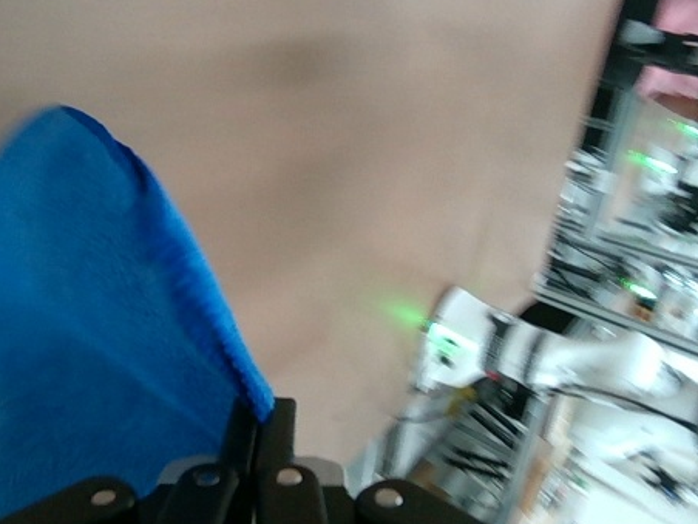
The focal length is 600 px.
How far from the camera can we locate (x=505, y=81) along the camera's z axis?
114.0cm

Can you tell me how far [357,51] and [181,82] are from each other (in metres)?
0.28

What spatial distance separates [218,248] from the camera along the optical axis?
25.17 inches

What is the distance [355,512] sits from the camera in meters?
0.12

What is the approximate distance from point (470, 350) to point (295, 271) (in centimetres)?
56.9

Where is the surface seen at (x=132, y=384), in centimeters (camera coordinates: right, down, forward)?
(-6.2, 3.5, 16.9)

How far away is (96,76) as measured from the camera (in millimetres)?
451

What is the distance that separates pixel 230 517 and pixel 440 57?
0.88 m

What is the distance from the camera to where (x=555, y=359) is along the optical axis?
1.18 metres

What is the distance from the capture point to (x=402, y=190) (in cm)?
94.2

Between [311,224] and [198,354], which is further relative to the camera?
[311,224]

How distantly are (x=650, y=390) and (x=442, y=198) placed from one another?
515 millimetres

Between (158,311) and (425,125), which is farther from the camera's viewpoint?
(425,125)

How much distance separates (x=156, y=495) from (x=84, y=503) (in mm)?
16

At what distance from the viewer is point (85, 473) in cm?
15.8

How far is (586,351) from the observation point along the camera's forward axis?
117.0cm

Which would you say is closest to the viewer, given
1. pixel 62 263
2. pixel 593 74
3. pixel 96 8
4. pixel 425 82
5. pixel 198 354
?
pixel 198 354

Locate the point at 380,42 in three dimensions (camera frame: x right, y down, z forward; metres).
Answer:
(0.040, -0.281, 0.758)

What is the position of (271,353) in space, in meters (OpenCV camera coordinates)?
(-0.104, 0.120, 0.795)

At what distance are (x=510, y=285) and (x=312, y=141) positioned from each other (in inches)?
41.48

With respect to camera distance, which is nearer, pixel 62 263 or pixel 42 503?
pixel 42 503

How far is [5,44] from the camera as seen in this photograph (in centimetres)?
38.6

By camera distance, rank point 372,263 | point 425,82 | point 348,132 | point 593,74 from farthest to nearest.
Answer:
point 593,74 > point 372,263 > point 425,82 > point 348,132
